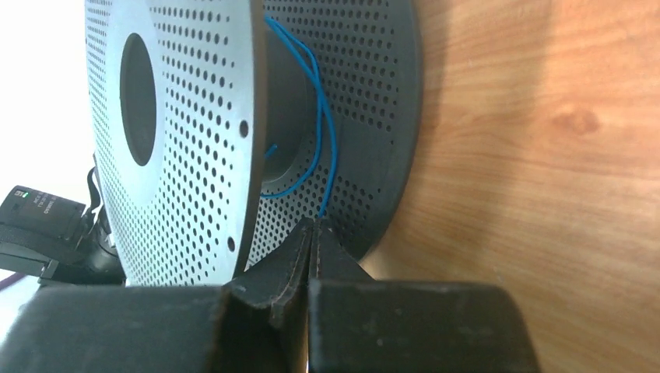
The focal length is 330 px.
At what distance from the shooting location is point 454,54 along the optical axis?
101 mm

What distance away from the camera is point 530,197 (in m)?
0.077

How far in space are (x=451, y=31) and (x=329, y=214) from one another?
8.3 centimetres

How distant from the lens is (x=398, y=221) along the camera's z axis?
0.123m

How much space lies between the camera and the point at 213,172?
10.3cm

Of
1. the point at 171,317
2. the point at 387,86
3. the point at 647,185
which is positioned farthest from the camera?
the point at 387,86

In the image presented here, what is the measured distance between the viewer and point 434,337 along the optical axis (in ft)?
0.097

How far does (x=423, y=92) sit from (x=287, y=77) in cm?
6.5

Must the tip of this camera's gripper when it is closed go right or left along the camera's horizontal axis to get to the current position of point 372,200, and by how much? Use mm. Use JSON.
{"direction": "right", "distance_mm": 23}

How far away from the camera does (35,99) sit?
590 millimetres

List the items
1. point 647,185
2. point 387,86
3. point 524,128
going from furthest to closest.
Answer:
1. point 387,86
2. point 524,128
3. point 647,185

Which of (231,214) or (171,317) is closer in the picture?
(171,317)

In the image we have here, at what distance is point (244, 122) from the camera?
0.087 metres

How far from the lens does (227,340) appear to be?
0.040 metres

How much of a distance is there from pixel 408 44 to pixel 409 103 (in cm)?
2.0

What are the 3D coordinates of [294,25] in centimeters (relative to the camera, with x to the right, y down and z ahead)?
(-1.5, -7.4, 15.5)

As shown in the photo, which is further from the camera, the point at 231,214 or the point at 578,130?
the point at 231,214

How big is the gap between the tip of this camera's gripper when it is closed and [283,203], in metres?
0.025

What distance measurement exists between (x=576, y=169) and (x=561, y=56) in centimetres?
2.5

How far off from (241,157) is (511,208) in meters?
0.070

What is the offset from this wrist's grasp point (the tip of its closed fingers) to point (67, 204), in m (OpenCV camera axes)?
(-0.230, 0.000, 0.151)

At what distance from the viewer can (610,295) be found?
6.2 centimetres

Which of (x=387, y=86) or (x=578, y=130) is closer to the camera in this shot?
(x=578, y=130)

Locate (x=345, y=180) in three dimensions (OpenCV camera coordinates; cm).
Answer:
(0.8, -0.2, 13.7)

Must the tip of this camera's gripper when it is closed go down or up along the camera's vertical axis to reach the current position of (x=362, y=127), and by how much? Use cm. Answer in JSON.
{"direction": "up", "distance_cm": 4.0}

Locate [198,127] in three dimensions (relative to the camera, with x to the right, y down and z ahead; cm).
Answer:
(-4.1, -1.8, 10.6)

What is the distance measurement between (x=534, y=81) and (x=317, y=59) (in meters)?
0.091
